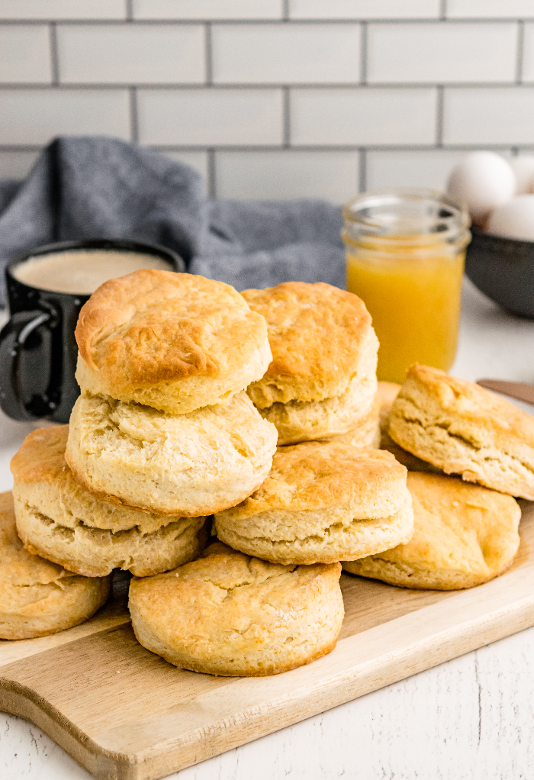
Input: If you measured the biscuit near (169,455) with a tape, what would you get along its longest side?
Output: 2.7 inches
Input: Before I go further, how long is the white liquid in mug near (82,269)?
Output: 2.9 inches
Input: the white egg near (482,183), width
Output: 1.4 inches
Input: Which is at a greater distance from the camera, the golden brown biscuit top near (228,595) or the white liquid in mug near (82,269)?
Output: the white liquid in mug
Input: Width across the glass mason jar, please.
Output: 2.3 inches
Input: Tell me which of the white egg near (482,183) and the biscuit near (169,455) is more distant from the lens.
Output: the white egg
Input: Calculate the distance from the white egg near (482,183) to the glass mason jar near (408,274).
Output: 4.8 inches
